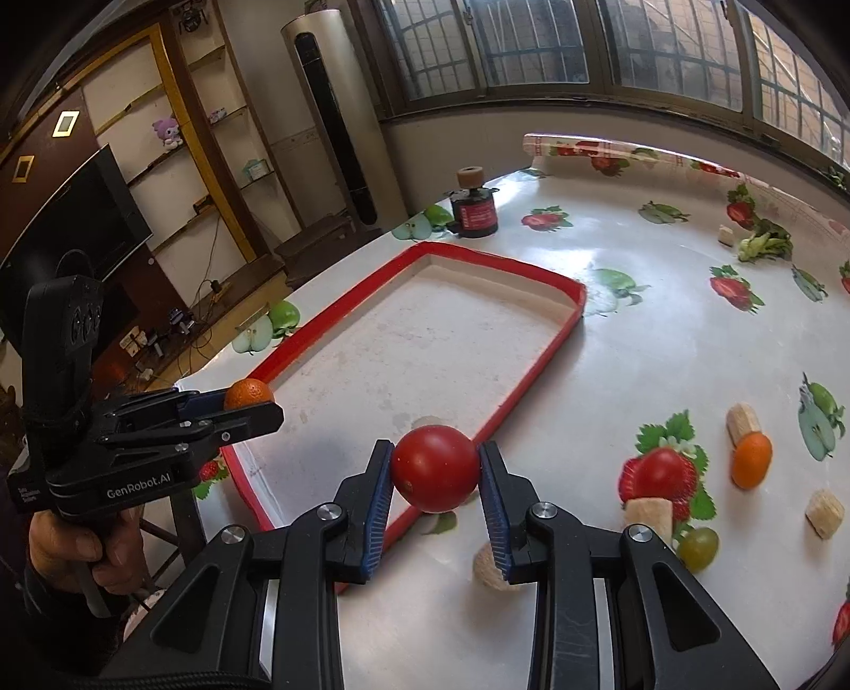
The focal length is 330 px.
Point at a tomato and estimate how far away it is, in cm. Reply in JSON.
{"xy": [435, 465], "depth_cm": 10.2}
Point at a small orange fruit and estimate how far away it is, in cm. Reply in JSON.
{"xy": [249, 391], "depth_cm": 17.3}
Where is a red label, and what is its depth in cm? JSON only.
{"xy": [476, 216], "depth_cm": 38.4}
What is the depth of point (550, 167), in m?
0.516
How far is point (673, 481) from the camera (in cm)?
13.7
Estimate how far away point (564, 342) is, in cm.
25.2
